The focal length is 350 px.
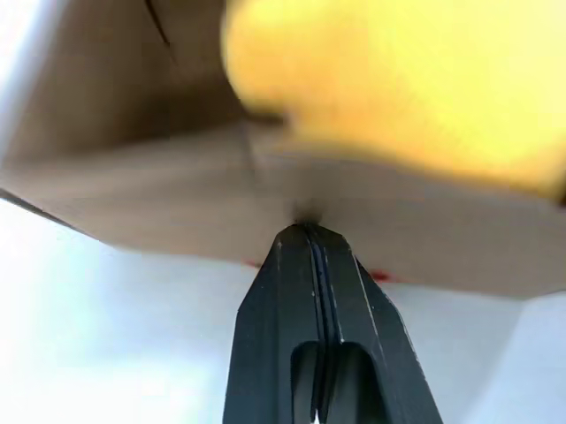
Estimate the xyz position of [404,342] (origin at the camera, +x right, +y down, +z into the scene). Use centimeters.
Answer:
(2.1, 2.2, 6.0)

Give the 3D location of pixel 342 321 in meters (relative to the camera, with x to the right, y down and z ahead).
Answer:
(0.010, 0.019, 0.060)

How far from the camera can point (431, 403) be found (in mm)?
53

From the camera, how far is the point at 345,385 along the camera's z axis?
0.197ft

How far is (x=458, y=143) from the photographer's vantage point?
73 millimetres

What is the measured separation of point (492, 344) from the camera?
0.10 m

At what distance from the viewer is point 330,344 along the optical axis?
0.06 meters

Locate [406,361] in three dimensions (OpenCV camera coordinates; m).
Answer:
(0.020, 0.025, 0.057)

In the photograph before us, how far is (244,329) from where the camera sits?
6.1cm

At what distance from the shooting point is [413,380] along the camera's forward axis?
55 mm

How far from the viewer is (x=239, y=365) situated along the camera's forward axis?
56 millimetres

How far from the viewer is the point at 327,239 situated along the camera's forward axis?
76 mm
